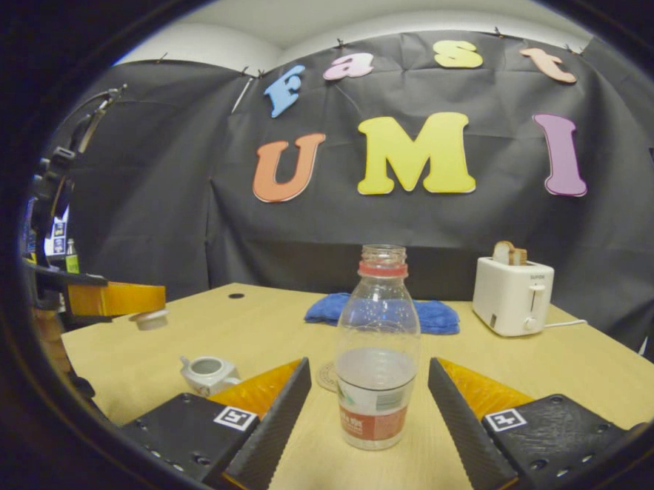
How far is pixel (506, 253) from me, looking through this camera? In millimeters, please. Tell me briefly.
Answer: 428 mm from the camera.
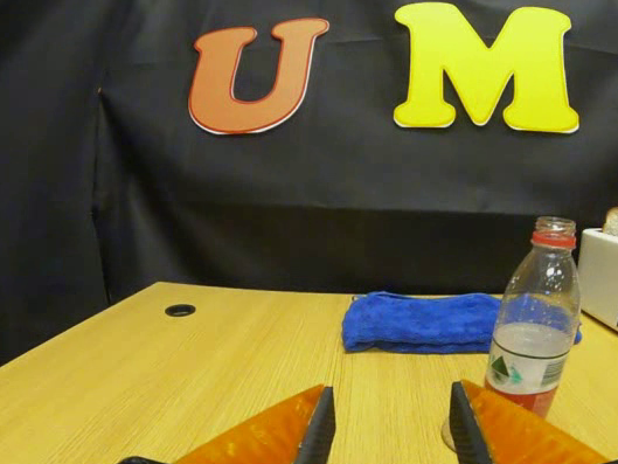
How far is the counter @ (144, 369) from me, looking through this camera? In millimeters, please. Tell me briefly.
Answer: 402 mm from the camera.
